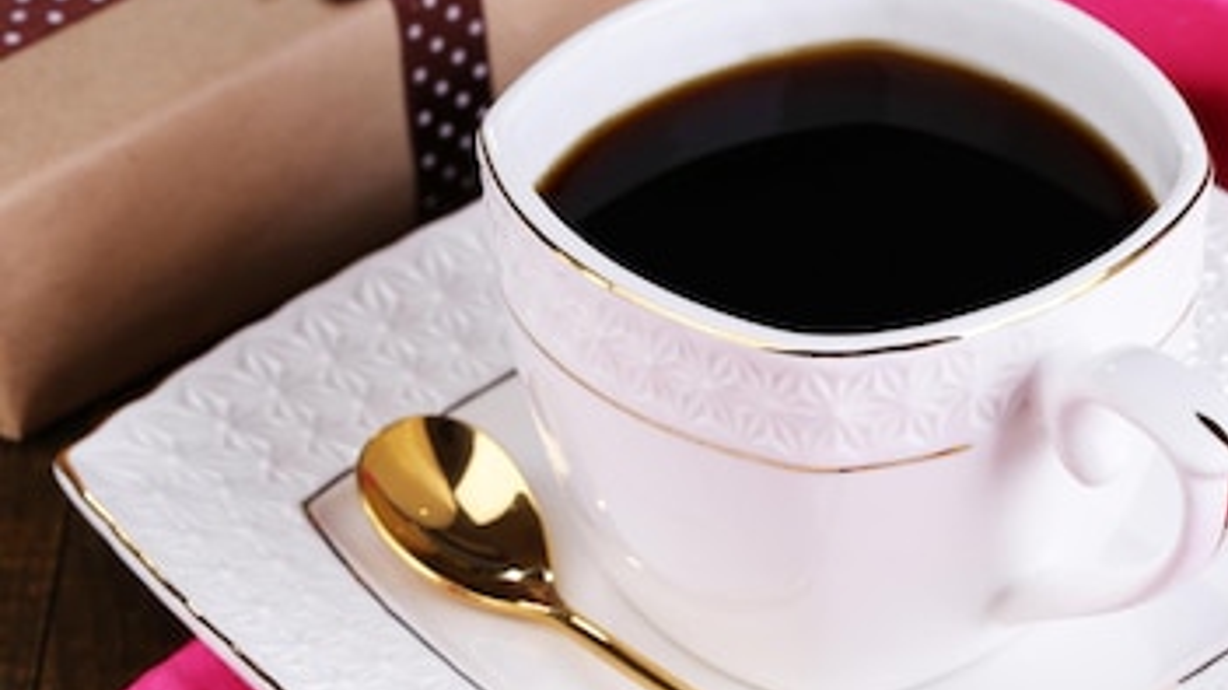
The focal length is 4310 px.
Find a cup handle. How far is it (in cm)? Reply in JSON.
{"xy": [1114, 450], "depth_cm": 49.5}
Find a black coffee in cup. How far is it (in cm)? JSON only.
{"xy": [844, 190], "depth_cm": 53.3}
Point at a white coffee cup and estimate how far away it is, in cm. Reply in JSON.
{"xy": [886, 418], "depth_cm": 49.1}
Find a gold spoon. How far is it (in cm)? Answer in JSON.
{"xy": [512, 572], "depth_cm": 54.0}
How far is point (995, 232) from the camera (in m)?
0.522
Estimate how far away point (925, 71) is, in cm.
54.4
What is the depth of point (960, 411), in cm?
49.2
